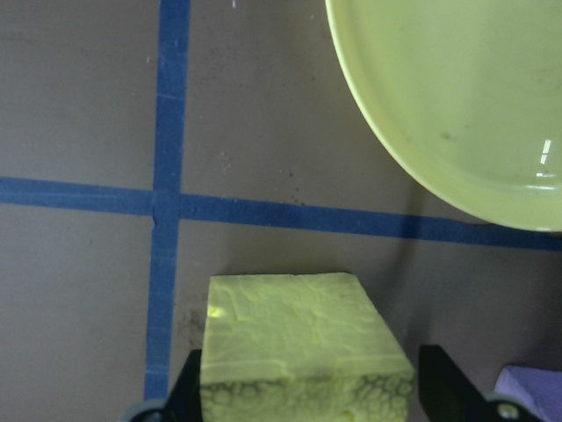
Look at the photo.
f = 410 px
Say which is more distant from the camera: the spot at pixel (x=8, y=120) or the yellow block near (x=298, y=343). Answer in a sentence. That's the spot at pixel (x=8, y=120).
What is the Euclidean distance between the spot at pixel (x=375, y=405) and the yellow block near (x=298, y=343)? No need to be exact. Tell me briefly. roughly 0.03 m
How far off is the spot at pixel (x=226, y=403) from whoever took this picture? No need to be exact. Tell me briefly. 0.11 m.
What distance is the spot at pixel (x=22, y=102) from the camera at? No need to be exact. Answer in a sentence. The camera is 0.14 m from the spot at pixel (x=22, y=102).
